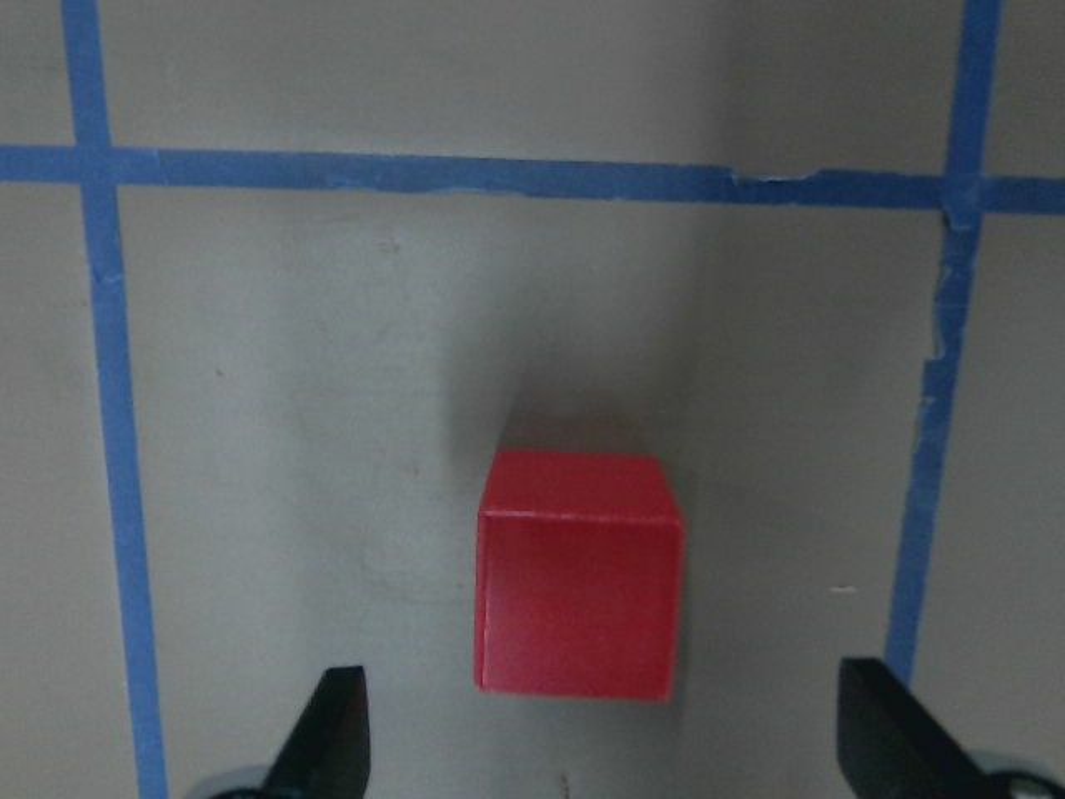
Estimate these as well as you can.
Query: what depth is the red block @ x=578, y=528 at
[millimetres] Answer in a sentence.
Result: The red block @ x=578, y=528 sits 179 millimetres from the camera.
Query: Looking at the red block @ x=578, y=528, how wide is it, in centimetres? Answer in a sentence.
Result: The red block @ x=578, y=528 is roughly 4.7 centimetres across.
